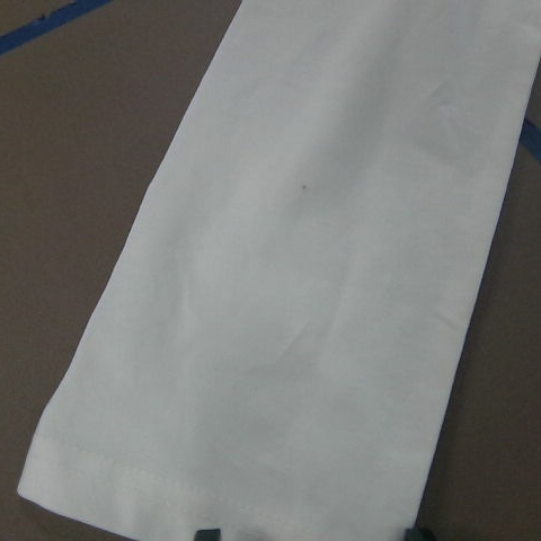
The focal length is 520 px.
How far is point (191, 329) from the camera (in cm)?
17.6
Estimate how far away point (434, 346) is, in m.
0.17
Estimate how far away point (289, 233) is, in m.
0.19
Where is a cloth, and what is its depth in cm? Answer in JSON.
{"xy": [251, 391], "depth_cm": 16.8}
